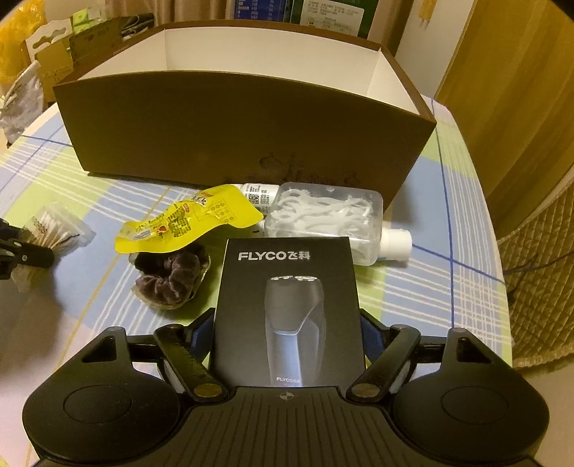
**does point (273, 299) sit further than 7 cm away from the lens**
Yes.

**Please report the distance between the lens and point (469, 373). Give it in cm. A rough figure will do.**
5 cm.

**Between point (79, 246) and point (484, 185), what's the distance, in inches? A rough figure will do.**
34 in.

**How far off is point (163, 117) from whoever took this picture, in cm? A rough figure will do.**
17 cm.

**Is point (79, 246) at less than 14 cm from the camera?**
No.

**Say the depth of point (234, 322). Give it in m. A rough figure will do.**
0.12 m.

